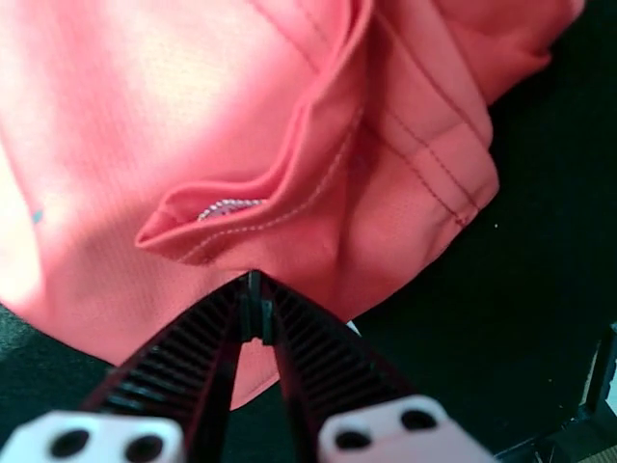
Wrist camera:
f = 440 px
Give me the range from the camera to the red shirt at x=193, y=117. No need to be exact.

107mm

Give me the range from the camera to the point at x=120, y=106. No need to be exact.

107mm

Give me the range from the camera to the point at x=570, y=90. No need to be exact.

133mm

